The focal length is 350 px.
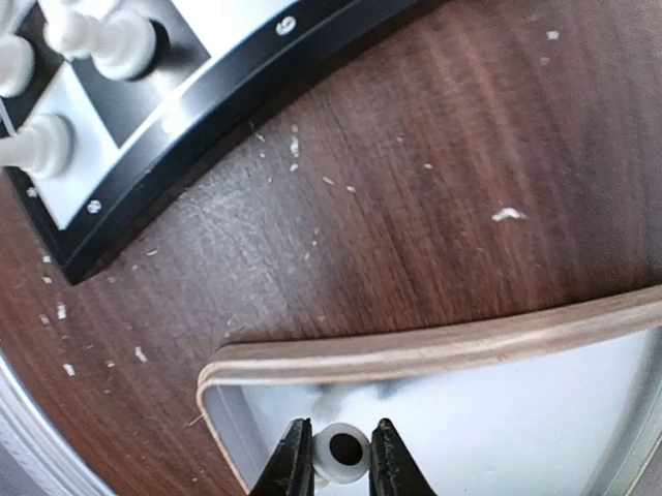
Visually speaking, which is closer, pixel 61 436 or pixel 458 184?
pixel 458 184

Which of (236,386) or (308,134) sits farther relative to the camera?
(236,386)

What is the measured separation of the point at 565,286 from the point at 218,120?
9.9 cm

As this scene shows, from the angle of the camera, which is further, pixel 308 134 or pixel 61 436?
pixel 61 436

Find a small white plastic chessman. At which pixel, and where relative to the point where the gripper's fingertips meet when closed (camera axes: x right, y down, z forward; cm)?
[342,450], offset (0.0, -0.1, -1.1)

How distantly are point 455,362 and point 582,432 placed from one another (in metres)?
0.085

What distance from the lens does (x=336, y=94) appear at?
77mm

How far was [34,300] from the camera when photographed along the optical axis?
0.109 meters

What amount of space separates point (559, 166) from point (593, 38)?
38mm

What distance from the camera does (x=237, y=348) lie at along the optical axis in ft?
0.326

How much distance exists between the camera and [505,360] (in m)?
0.078

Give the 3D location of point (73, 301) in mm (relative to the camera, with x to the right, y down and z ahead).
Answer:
(-99, 21, 106)

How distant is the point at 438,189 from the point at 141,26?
7.8cm

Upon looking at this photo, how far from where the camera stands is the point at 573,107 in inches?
2.78

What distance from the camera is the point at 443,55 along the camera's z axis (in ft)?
0.234

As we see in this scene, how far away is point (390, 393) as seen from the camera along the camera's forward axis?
3.98 inches

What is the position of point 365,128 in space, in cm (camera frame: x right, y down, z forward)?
(0.7, -2.7, 7.9)

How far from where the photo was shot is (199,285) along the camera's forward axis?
9.7 cm
